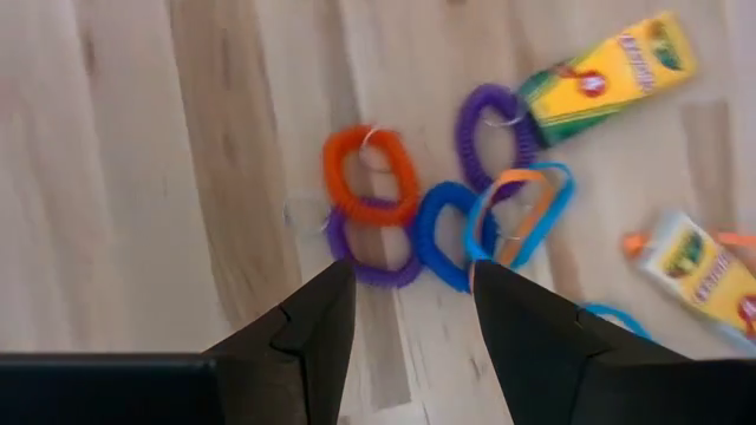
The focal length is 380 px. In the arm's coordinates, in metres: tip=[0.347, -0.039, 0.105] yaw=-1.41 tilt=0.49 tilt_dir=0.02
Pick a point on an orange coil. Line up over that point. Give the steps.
Orange coil: at (345, 142)
Going straight down, the gripper lands at: (388, 276)
Offset right in the image ≈ -0.022 m
Offset up in the image ≈ 0.067 m
Image right, in the arm's axes = (cos(yaw), sin(yaw)) = (cos(-1.41), sin(-1.41)) = (0.160, -0.987)
Image up, in the arm's axes = (-sin(yaw), cos(yaw)) = (0.987, 0.160)
Move = offset right · image right + offset up · image up = -0.022 · (0.160, -0.987) + 0.067 · (0.987, 0.160) = (0.063, 0.032) m
New position = tip + move = (0.347, -0.039) + (0.063, 0.032) = (0.410, -0.007) m
Distance to move = √(0.063² + 0.032²) = 0.071 m
Lined up before the move (within 0.02 m)? 0.071 ≥ 0.02, so no
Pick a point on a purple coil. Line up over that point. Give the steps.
Purple coil: at (491, 95)
Going straight down, the gripper lands at: (388, 276)
Offset right in the image ≈ 0.055 m
Offset up in the image ≈ 0.094 m
Image right, in the arm's axes = (cos(yaw), sin(yaw)) = (cos(-1.41), sin(-1.41)) = (0.160, -0.987)
Image up, in the arm's axes = (-sin(yaw), cos(yaw)) = (0.987, 0.160)
Move = offset right · image right + offset up · image up = 0.055 · (0.160, -0.987) + 0.094 · (0.987, 0.160) = (0.102, -0.039) m
New position = tip + move = (0.347, -0.039) + (0.102, -0.039) = (0.449, -0.078) m
Distance to move = √(0.102² + (-0.039)²) = 0.109 m
Lined up before the move (within 0.02 m)? 0.109 ≥ 0.02, so no
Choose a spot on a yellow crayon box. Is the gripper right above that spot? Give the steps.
Yellow crayon box: at (683, 259)
Going straight down, the gripper lands at: (388, 276)
Offset right in the image ≈ 0.156 m
Offset up in the image ≈ 0.008 m
Image right, in the arm's axes = (cos(yaw), sin(yaw)) = (cos(-1.41), sin(-1.41)) = (0.160, -0.987)
Image up, in the arm's axes = (-sin(yaw), cos(yaw)) = (0.987, 0.160)
Move = offset right · image right + offset up · image up = 0.156 · (0.160, -0.987) + 0.008 · (0.987, 0.160) = (0.033, -0.153) m
New position = tip + move = (0.347, -0.039) + (0.033, -0.153) = (0.380, -0.192) m
Distance to move = √(0.033² + (-0.153)²) = 0.157 m
Lined up (within 0.02 m)? 0.157 ≥ 0.02, so no
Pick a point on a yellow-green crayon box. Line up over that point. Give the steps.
Yellow-green crayon box: at (579, 92)
Going straight down, the gripper lands at: (388, 276)
Offset right in the image ≈ 0.100 m
Offset up in the image ≈ 0.095 m
Image right, in the arm's axes = (cos(yaw), sin(yaw)) = (cos(-1.41), sin(-1.41)) = (0.160, -0.987)
Image up, in the arm's axes = (-sin(yaw), cos(yaw)) = (0.987, 0.160)
Move = offset right · image right + offset up · image up = 0.100 · (0.160, -0.987) + 0.095 · (0.987, 0.160) = (0.110, -0.084) m
New position = tip + move = (0.347, -0.039) + (0.110, -0.084) = (0.457, -0.123) m
Distance to move = √(0.110² + (-0.084)²) = 0.138 m
Lined up before the move (within 0.02 m)? 0.138 ≥ 0.02, so no
